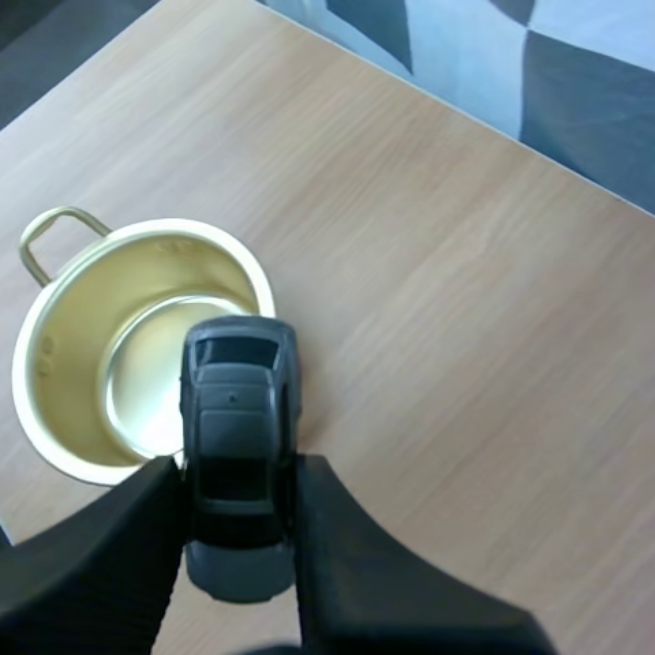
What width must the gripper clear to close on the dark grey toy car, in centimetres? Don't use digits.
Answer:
two centimetres
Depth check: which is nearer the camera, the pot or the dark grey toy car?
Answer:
the dark grey toy car
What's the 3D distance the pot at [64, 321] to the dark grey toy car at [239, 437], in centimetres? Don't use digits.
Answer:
twenty-nine centimetres
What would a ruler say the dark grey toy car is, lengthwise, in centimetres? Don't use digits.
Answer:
six centimetres
